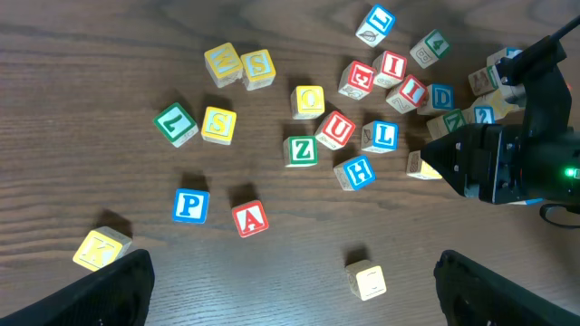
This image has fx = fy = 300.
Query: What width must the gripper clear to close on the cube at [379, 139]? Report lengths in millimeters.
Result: Approx. 40mm.
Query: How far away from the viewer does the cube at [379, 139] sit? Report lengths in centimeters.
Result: Approx. 33.0cm.
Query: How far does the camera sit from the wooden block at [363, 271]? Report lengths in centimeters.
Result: Approx. 31.2cm.
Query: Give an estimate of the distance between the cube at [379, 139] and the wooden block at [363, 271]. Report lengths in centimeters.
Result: Approx. 14.5cm.
